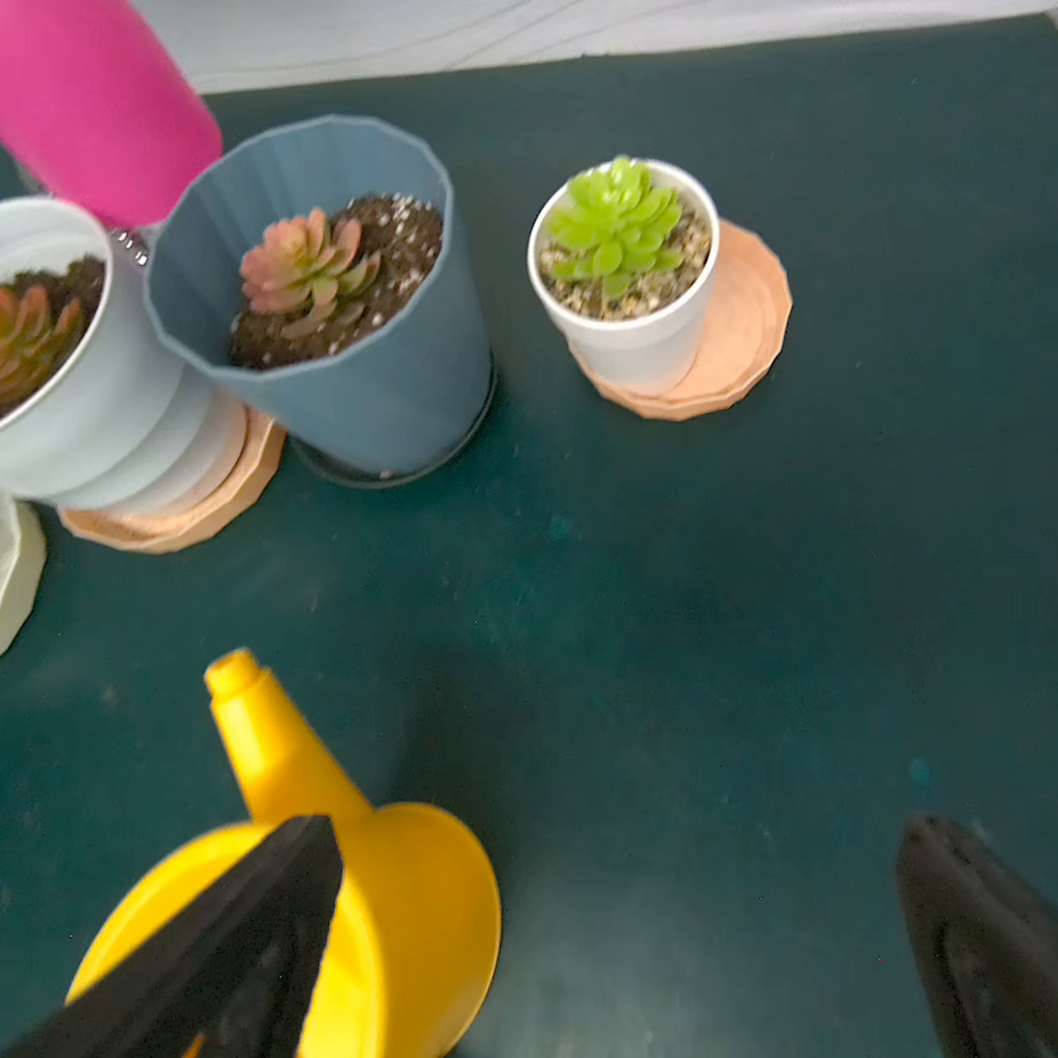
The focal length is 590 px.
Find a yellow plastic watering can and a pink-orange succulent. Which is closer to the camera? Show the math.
Yellow plastic watering can: pixel (413, 935), depth ≈ 19.3 cm
Pink-orange succulent: pixel (301, 270), depth ≈ 27.6 cm
Comparison: 19.3 < 27.6
Closer: yellow plastic watering can
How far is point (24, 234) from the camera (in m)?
0.305
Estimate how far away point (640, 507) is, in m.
0.338
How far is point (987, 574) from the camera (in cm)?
31.1
